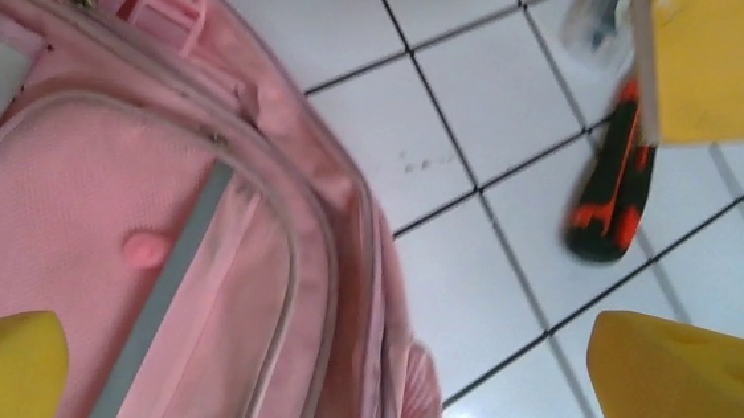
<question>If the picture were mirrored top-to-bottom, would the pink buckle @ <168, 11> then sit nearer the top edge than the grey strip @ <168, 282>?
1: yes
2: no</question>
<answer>2: no</answer>
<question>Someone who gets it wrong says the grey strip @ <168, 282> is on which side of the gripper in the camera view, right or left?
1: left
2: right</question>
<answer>2: right</answer>
